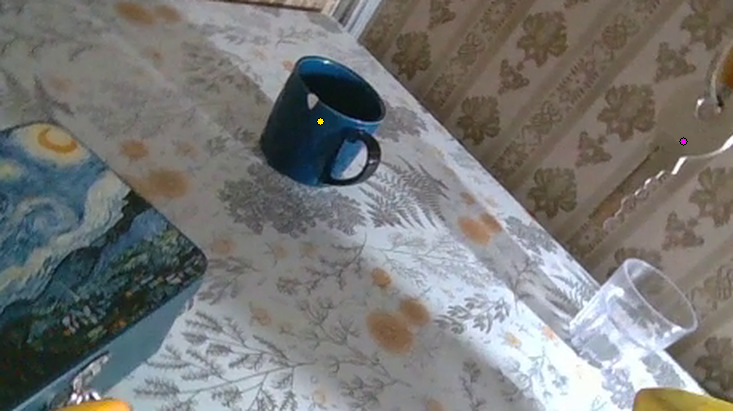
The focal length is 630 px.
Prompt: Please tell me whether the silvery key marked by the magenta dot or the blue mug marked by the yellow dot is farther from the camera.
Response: The blue mug

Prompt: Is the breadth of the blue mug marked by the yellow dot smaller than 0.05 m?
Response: No

